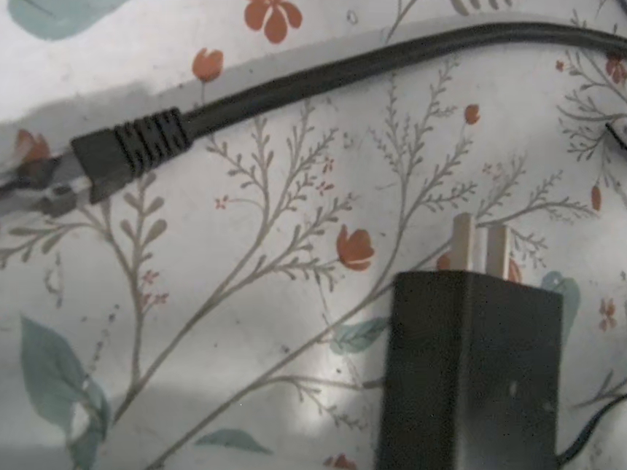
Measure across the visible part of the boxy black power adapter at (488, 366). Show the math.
True size ≈ 4.0 cm
Endpoints: (386, 358), (559, 373)
Size in pixels = √((559 - 386)² + (373 - 358)²) = 174 px
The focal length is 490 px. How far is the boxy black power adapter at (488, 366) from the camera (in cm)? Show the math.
Depth = focal length × true size / size in pixels = 490 × 4.0 / 174 = 11.3 cm
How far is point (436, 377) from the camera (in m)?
0.11
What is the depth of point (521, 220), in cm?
15.5
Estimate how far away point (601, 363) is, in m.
0.17
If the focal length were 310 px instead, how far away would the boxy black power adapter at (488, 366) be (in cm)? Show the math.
Depth = focal length × true size / size in pixels = 310 × 4.0 / 174 = 7.1 cm
